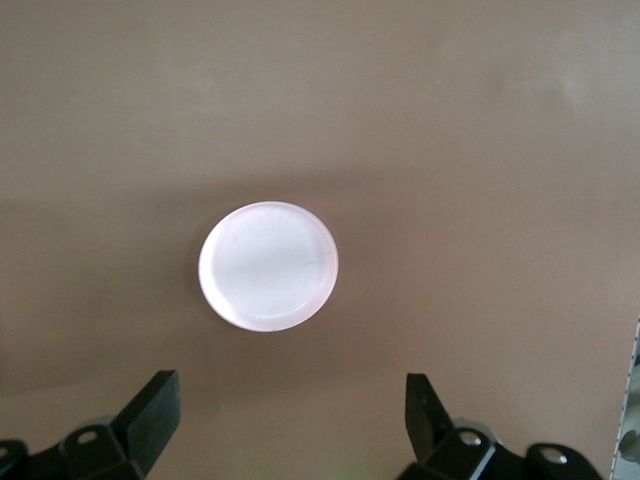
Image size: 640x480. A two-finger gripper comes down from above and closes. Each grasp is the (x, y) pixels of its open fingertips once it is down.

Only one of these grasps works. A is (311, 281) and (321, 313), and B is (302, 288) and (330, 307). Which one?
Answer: B

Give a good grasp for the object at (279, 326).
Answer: [[285, 298], [306, 330]]

